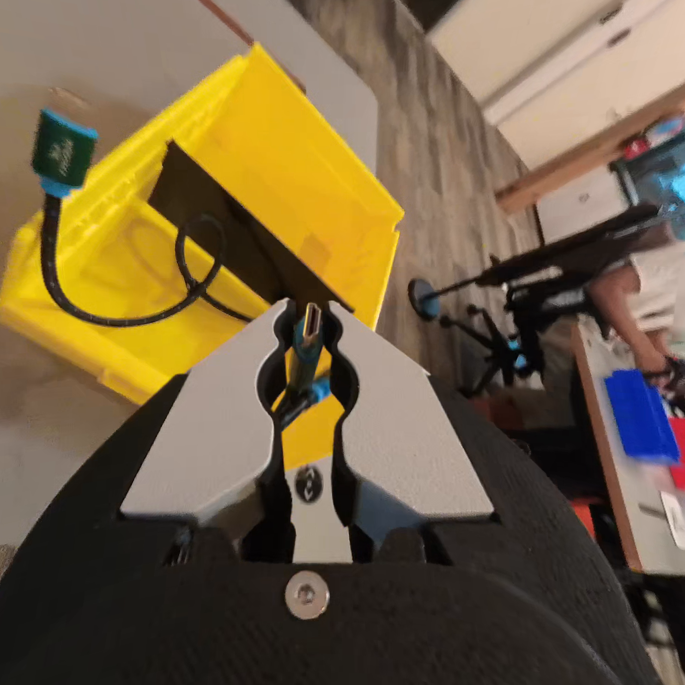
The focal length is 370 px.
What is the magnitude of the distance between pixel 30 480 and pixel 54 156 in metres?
0.186

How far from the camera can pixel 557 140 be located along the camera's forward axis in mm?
4344

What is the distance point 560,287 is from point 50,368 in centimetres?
201.9

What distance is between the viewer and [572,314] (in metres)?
1.715

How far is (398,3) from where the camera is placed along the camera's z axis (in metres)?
3.222

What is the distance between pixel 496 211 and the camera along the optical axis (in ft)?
11.041

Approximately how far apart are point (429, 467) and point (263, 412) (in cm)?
3.7

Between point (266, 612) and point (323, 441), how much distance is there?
0.222 meters

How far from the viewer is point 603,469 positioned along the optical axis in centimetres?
119.2

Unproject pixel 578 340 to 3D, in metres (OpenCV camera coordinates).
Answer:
(0.803, -0.009, 1.363)

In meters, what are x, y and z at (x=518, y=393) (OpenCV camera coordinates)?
(0.773, 0.225, 1.745)

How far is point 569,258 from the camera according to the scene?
5.739 feet

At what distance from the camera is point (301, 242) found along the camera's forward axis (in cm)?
42.9

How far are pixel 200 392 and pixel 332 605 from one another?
0.055 metres

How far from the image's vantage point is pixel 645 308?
156.5cm

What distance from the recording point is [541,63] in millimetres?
3632

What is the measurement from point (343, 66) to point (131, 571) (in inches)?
30.63

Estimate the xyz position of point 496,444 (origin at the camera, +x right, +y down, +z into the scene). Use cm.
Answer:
(3.1, 2.1, 8.0)
